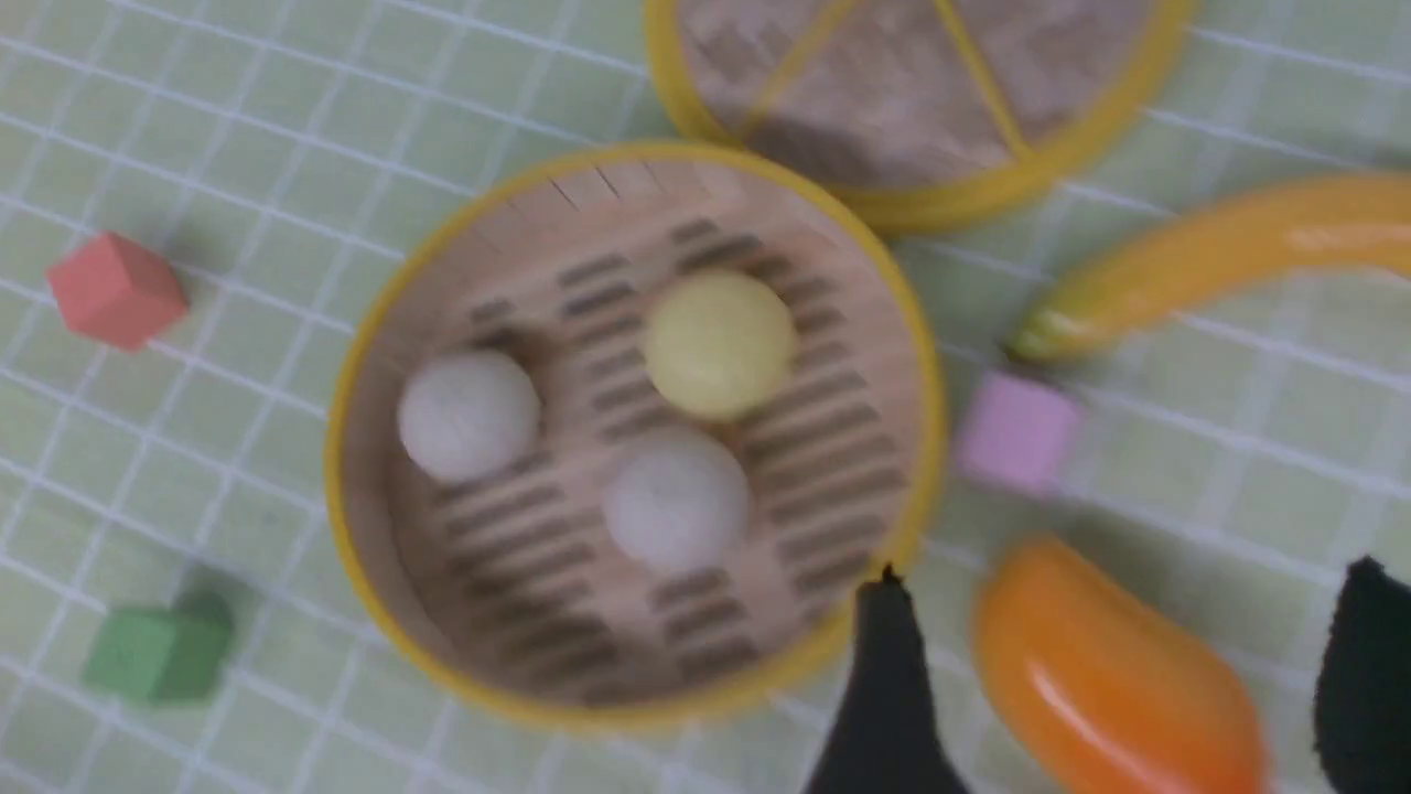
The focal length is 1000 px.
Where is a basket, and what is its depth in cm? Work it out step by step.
Position in the image: (590, 646)
Edges: (330, 500), (939, 373)
Size in the image = sqrt((939 - 330)^2 + (500 - 373)^2) = 622 px
True size: about 22.6 cm
Distance = focal length * true size / size in the image = 1000 * 22.6 / 622 = 36.3 cm
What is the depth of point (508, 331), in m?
0.417
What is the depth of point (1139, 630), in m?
0.325
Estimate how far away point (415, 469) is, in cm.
40.7
